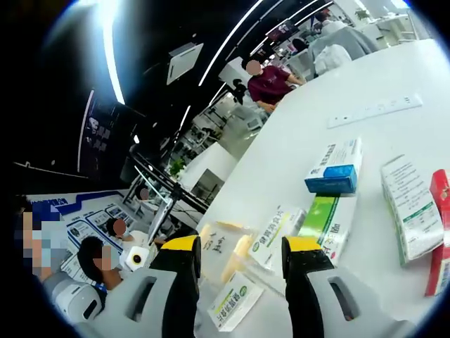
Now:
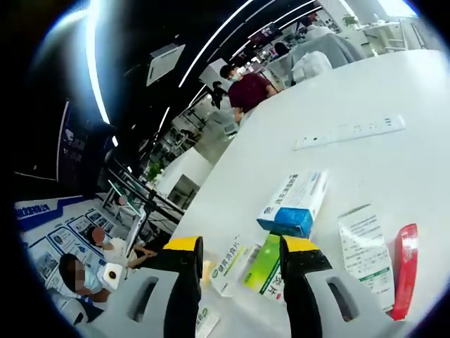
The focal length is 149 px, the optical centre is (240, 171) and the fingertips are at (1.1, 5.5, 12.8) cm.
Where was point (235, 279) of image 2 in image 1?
[280, 249]
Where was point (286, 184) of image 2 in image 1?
[327, 152]
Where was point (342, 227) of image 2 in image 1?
[386, 173]
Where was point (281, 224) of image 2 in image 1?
[330, 179]
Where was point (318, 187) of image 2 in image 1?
[357, 149]
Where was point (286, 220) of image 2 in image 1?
[335, 175]
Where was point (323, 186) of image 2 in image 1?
[360, 149]
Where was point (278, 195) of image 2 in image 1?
[320, 160]
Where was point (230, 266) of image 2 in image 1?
[274, 235]
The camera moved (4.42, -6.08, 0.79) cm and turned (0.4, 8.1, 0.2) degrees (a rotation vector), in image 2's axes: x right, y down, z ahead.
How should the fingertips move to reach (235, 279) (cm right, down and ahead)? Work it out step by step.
In image 1: (280, 249)
Lens distortion: too large to triangulate
Depth by eye ≈ 20.8 cm
Right of the camera ≈ -1.0 cm
Down from the camera ≈ 18.7 cm
Offset = (right, down, depth) - fingertips = (-1.0, 18.7, 20.8) - (1.1, 5.5, 12.8) = (-2.1, 13.2, 8.0) cm
Between the fingers? no
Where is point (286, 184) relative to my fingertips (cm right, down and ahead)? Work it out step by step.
In image 1: (327, 152)
Lens distortion: too large to triangulate
Depth by eye ≈ 26.1 cm
Right of the camera ≈ 8.3 cm
Down from the camera ≈ 2.4 cm
Offset = (right, down, depth) - fingertips = (8.3, 2.4, 26.1) - (1.1, 5.5, 12.8) = (7.2, -3.1, 13.3) cm
Between the fingers? no
